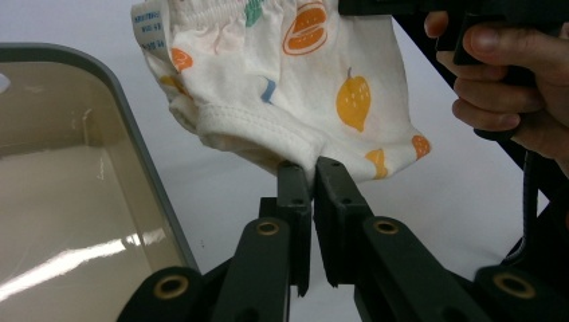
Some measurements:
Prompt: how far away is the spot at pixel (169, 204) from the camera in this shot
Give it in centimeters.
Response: 16.3 centimeters

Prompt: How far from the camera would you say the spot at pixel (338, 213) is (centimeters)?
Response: 7.6 centimeters

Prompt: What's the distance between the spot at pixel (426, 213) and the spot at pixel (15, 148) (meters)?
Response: 0.434 meters

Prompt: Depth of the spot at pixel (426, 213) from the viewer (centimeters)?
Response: 38.7 centimeters

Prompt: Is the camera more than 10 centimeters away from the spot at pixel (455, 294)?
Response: No

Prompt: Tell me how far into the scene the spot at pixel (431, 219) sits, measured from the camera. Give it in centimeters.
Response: 38.6 centimeters

